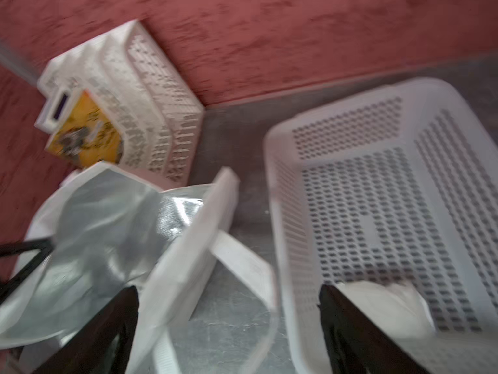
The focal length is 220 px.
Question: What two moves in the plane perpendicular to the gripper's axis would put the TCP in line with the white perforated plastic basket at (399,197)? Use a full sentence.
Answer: The in-plane displacement from the gripper axis to the white perforated plastic basket at (399,197) amounts to 0.28 meters right and 0.10 meters down.

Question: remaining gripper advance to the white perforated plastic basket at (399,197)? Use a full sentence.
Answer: The white perforated plastic basket at (399,197) lies ahead of the gripper tips, along the gripper axis, by 0.24 meters.

